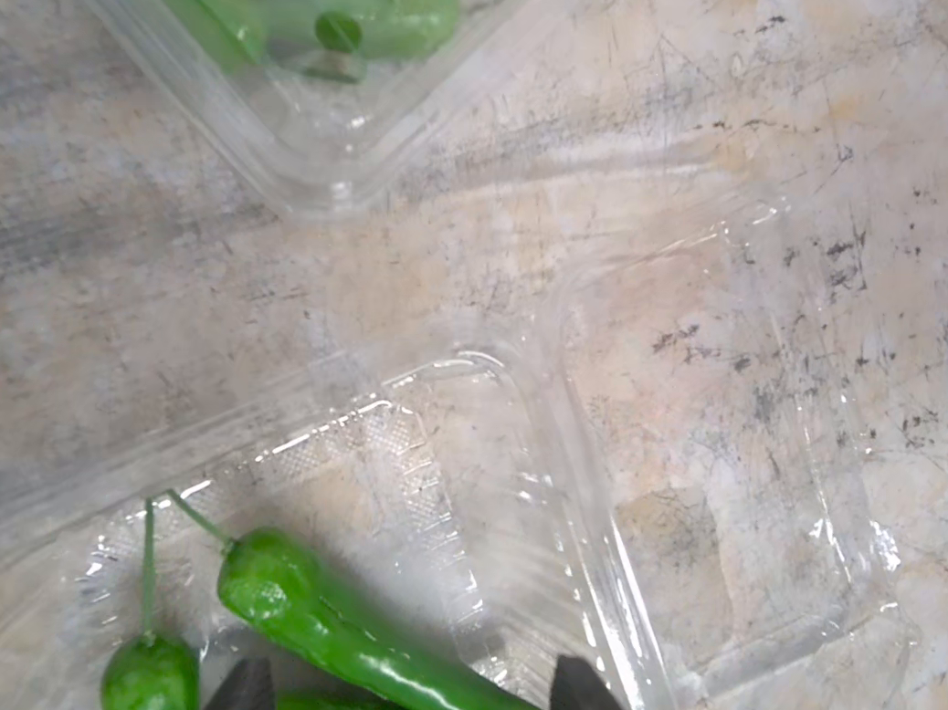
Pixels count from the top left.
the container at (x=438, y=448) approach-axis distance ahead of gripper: 3in.
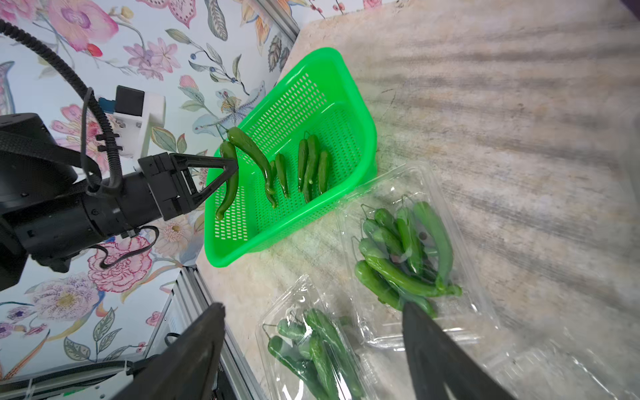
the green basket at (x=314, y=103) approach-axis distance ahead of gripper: 16in.
